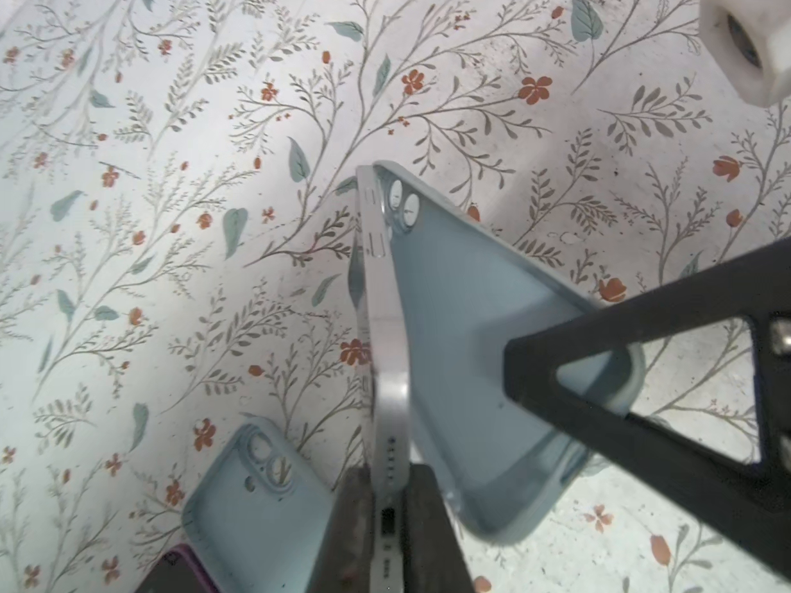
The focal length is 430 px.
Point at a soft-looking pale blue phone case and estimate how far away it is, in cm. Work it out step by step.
Position in the image: (255, 515)
Endpoints: (209, 574), (320, 479)
Size in the image = √((320 - 209)² + (574 - 479)²) = 146 px
Physical size ≈ 7.9 cm
Depth = focal length × physical size / size in the image = 430 × 7.9 / 146 = 23.3 cm
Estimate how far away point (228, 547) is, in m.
0.24
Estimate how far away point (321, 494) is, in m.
0.24
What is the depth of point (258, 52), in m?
0.32
